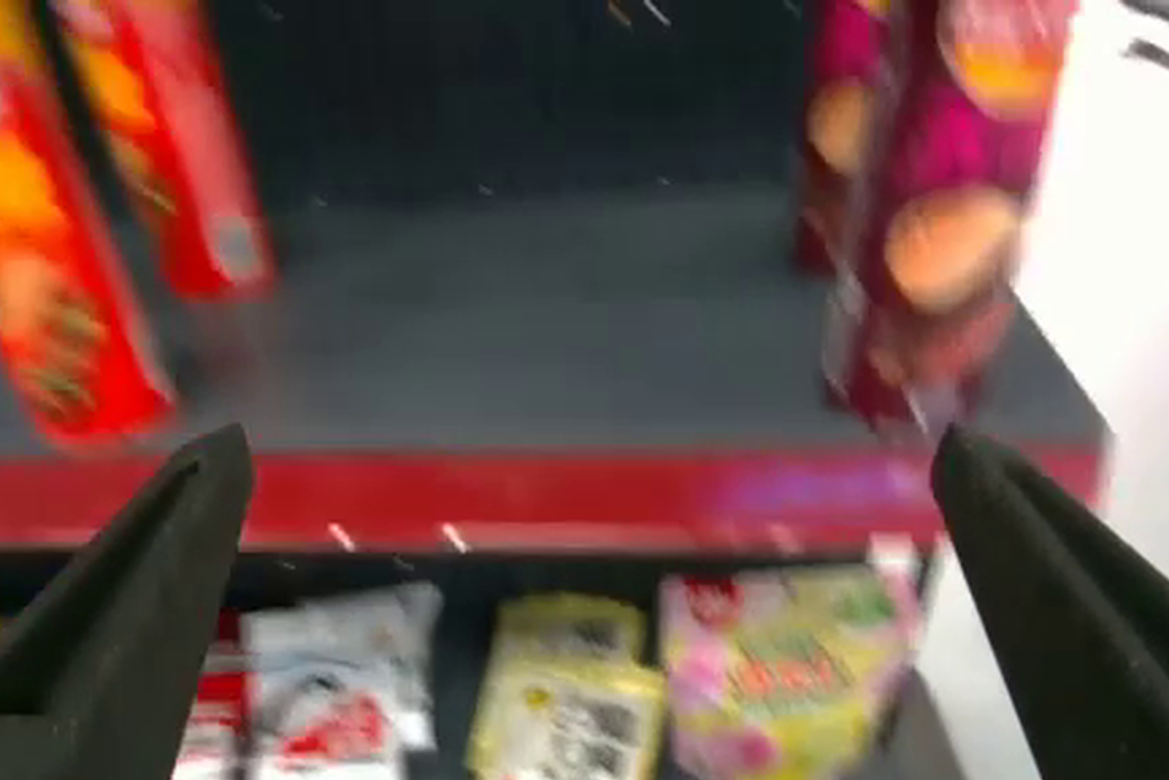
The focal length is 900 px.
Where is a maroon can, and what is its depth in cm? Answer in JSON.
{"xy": [921, 310], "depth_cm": 33.4}
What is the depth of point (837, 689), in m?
0.64
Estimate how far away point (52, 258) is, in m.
0.36
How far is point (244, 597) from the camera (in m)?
0.92
